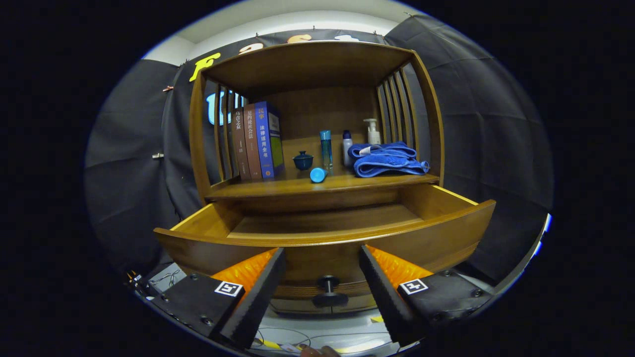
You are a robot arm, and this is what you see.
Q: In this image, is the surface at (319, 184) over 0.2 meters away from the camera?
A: yes
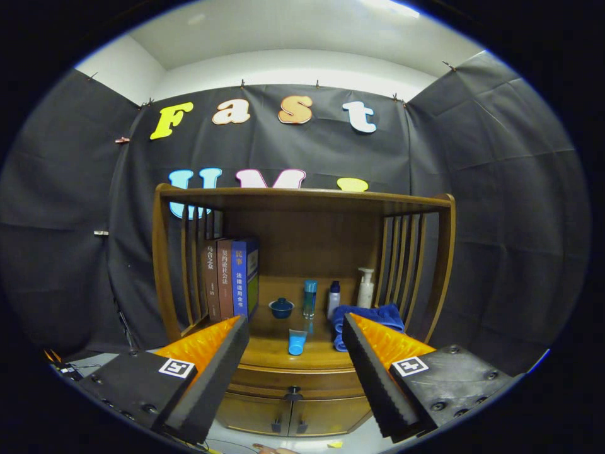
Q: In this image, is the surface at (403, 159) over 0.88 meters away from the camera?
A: yes
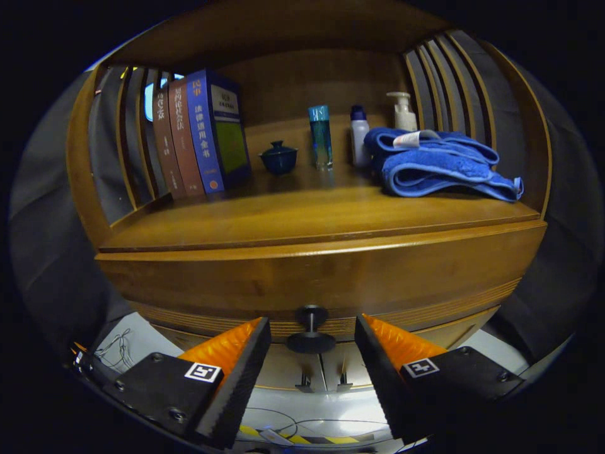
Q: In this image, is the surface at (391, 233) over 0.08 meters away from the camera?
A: yes
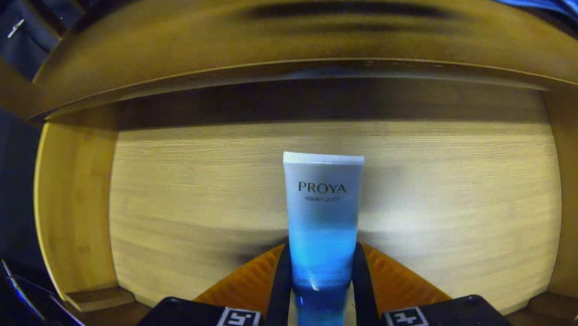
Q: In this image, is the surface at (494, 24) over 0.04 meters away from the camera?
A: yes
